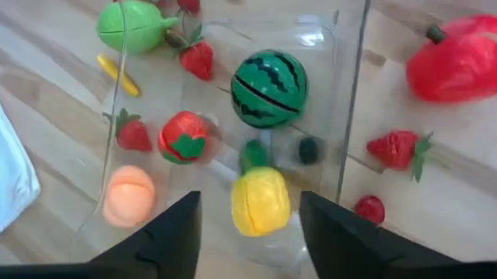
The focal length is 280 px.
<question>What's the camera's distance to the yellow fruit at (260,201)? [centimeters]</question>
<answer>21.5 centimeters</answer>
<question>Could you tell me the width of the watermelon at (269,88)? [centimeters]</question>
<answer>5.7 centimeters</answer>
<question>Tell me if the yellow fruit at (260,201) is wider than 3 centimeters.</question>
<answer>yes</answer>
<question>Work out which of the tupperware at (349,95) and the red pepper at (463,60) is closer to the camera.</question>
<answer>the red pepper</answer>
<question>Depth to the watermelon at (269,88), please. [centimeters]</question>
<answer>20.0 centimeters</answer>
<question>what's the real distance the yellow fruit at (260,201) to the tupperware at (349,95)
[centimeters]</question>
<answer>12.1 centimeters</answer>
